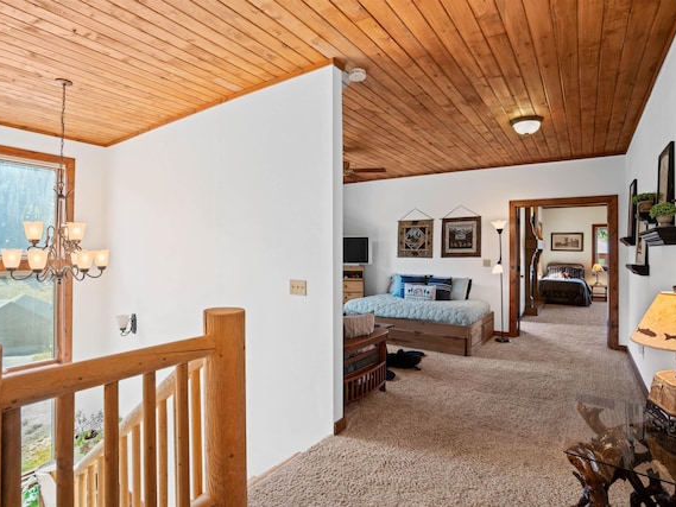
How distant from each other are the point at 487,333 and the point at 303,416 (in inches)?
148

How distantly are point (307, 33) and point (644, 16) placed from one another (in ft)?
6.23

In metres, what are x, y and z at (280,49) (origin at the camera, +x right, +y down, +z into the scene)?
(-0.37, -1.31, 2.54)

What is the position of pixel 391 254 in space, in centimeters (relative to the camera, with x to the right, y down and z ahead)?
(94, 2, 702)

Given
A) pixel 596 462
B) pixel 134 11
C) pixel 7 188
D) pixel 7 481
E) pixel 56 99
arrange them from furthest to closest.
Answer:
pixel 7 188, pixel 56 99, pixel 134 11, pixel 596 462, pixel 7 481

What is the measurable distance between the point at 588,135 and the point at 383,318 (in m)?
3.30

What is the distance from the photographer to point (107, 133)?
14.1 ft

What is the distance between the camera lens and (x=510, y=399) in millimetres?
3443

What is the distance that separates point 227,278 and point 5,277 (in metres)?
2.59

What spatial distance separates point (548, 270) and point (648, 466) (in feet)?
33.0

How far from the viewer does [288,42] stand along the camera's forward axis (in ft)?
8.05

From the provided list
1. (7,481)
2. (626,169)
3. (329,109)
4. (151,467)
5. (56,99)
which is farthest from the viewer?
(626,169)

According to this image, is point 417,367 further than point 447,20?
Yes

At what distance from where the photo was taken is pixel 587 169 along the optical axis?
18.1ft

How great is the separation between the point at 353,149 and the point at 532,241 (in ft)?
15.5

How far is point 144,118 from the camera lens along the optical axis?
3.84 meters

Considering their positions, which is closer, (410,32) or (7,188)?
(410,32)

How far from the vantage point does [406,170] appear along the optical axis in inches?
254

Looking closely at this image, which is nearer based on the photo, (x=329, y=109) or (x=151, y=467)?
(x=151, y=467)

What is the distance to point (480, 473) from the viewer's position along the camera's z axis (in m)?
2.25

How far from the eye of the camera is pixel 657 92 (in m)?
3.04

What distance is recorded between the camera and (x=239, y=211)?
3.24m

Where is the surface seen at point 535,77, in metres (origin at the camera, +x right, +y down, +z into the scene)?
(1.50, -1.34, 3.06)
